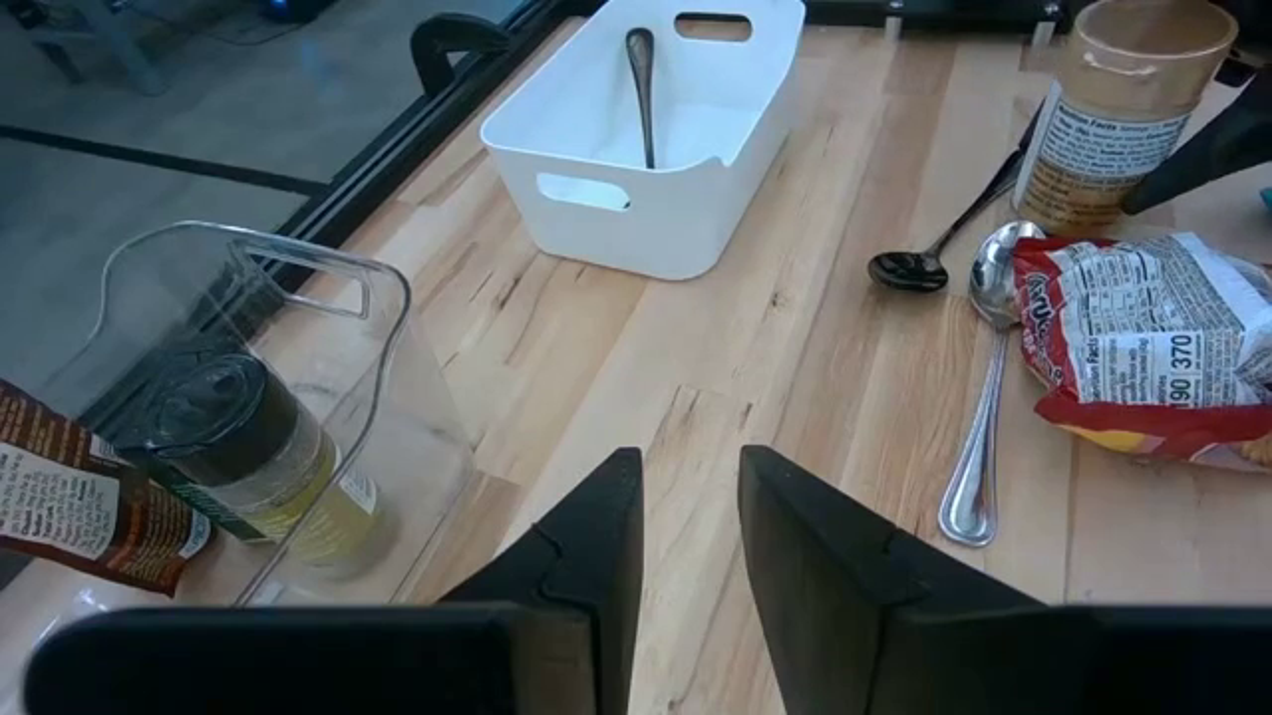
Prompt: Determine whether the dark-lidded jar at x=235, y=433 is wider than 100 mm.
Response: No

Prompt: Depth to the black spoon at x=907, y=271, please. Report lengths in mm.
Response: About 336 mm from the camera.

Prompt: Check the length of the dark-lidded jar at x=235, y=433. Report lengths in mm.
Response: My estimate is 99 mm.

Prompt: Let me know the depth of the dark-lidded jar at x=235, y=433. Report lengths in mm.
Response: Looks like 212 mm.

